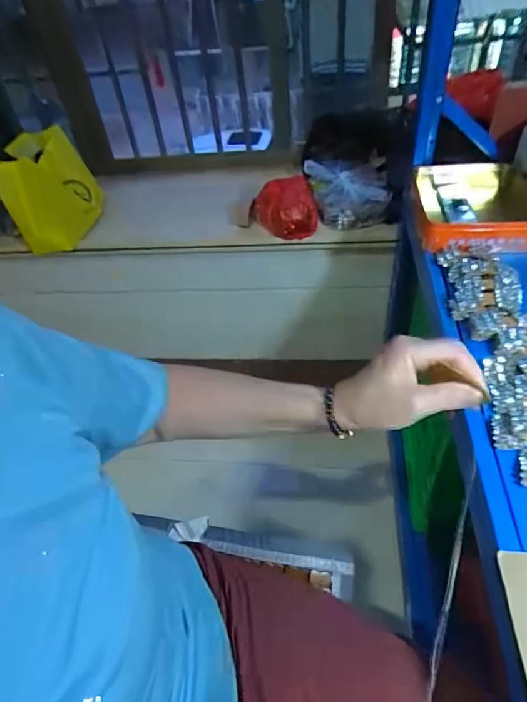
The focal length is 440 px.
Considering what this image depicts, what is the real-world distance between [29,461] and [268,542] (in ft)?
1.42

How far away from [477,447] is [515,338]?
189 millimetres

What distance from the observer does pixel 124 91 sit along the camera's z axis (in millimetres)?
1684

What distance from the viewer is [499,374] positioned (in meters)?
0.55

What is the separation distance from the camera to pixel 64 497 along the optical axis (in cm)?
23.7

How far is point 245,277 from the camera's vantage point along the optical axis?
132.9 centimetres

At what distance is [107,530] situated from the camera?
24.7 centimetres

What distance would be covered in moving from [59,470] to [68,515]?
0.02 metres

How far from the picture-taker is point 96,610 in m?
0.23

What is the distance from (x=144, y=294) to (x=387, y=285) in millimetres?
759

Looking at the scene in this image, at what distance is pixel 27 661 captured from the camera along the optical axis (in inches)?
8.26

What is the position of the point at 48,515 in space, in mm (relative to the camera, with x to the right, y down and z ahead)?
(-113, 86, 230)

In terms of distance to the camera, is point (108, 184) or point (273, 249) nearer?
point (273, 249)

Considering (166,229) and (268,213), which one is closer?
(268,213)

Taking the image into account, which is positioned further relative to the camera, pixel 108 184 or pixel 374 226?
pixel 108 184

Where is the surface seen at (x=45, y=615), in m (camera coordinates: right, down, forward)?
(-0.109, 0.132, 0.219)

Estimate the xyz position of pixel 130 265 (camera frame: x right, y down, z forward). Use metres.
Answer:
(-0.406, -0.261, 1.338)

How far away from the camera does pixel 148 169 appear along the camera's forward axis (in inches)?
62.01

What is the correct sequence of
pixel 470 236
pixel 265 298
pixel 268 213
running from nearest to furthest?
pixel 470 236 < pixel 268 213 < pixel 265 298

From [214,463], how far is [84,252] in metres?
0.74

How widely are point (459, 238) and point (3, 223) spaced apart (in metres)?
1.28

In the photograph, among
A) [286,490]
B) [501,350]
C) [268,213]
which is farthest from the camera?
[286,490]

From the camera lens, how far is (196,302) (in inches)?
56.12
